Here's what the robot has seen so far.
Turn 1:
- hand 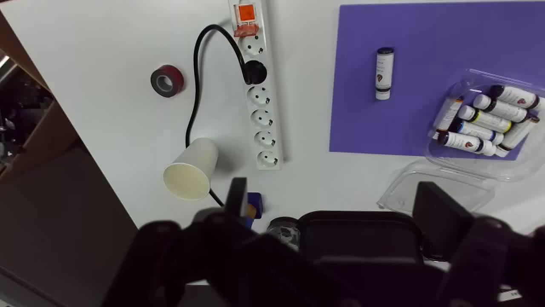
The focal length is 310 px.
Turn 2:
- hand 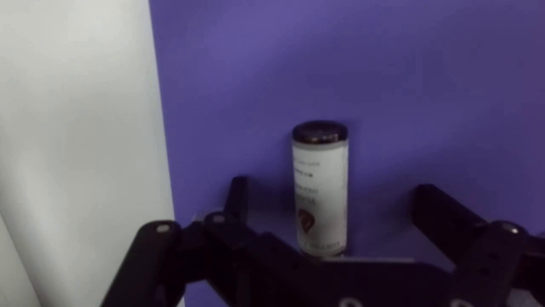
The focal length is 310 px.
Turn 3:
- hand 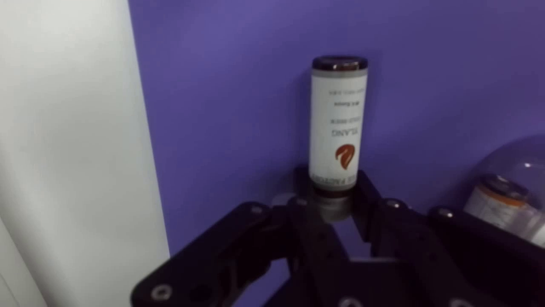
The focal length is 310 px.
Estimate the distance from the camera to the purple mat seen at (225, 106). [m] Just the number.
0.161

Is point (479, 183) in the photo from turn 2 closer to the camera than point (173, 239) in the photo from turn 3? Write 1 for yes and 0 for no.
1

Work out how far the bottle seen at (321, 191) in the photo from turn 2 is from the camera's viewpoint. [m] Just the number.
0.133

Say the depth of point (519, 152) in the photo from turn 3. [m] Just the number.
0.178

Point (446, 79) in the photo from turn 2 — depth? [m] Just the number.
0.136

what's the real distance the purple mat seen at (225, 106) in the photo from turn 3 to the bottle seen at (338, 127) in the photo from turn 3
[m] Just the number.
0.059

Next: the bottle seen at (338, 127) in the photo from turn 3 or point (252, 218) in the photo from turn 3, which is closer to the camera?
point (252, 218) in the photo from turn 3

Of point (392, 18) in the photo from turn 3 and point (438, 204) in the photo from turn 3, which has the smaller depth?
point (392, 18) in the photo from turn 3

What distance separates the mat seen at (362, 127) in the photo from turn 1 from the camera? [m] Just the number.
0.569

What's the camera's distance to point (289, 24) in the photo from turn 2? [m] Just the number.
0.130

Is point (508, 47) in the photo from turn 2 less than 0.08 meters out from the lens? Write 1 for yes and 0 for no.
0

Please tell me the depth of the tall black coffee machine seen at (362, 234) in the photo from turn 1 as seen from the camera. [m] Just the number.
0.670

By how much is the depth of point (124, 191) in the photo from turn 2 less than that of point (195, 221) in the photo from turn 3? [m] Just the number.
0.025

